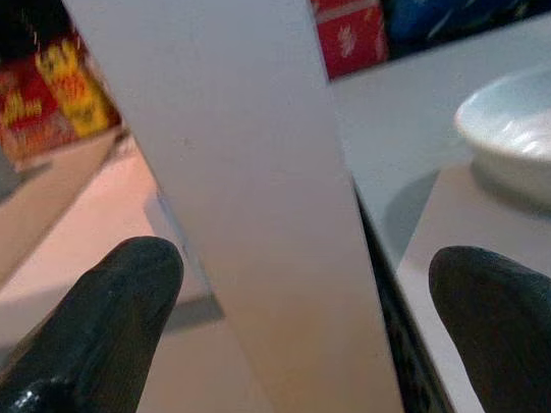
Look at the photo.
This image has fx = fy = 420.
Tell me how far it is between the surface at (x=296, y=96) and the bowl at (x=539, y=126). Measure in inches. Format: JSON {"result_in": 8.6}
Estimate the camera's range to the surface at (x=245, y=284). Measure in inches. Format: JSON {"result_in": 8.4}
